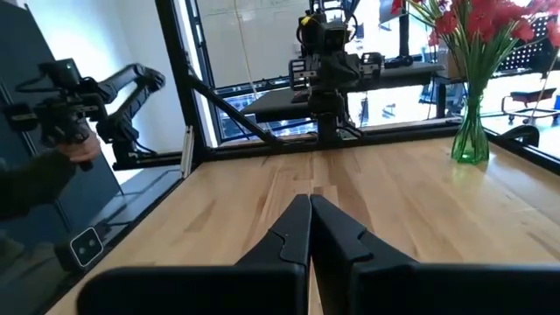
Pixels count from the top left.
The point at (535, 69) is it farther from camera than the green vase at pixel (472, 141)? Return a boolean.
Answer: True
